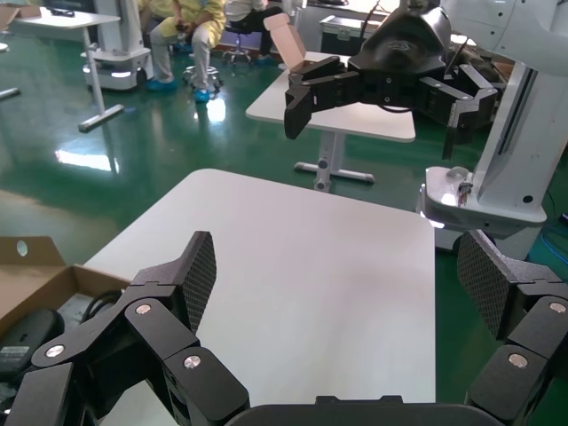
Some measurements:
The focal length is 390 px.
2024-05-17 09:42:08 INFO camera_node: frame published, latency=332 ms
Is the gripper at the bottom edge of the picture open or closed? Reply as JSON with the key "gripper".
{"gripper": "open"}
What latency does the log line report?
332 ms
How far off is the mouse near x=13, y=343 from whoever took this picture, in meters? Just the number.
0.5
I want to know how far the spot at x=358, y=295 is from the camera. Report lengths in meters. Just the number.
0.7
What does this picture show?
A robot's gripper is held over a white table in a room with a shiny green floor, with another robot arm, more tables and seated people in the background.
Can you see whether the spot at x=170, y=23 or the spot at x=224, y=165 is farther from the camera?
spot at x=170, y=23
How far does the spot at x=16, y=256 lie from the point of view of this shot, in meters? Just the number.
0.6
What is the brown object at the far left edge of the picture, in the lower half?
It is an open cardboard box.
